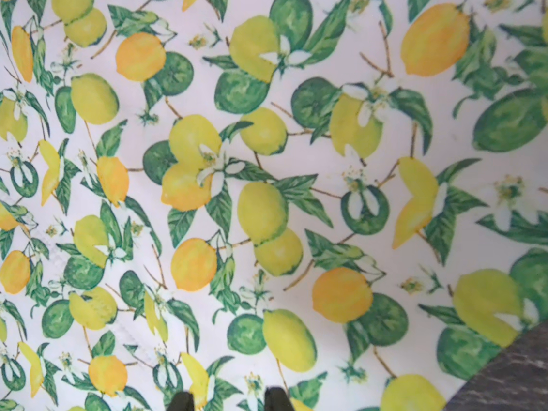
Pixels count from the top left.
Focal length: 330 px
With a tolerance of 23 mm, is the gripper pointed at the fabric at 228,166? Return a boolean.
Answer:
false
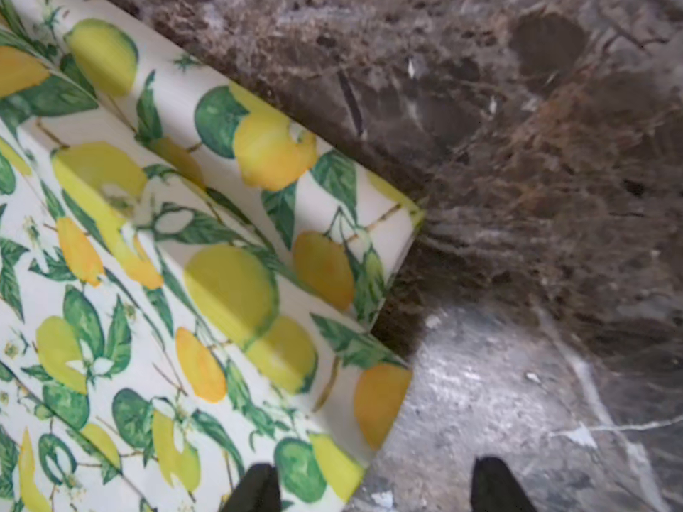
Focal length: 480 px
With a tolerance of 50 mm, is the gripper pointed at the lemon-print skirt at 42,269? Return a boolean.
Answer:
false
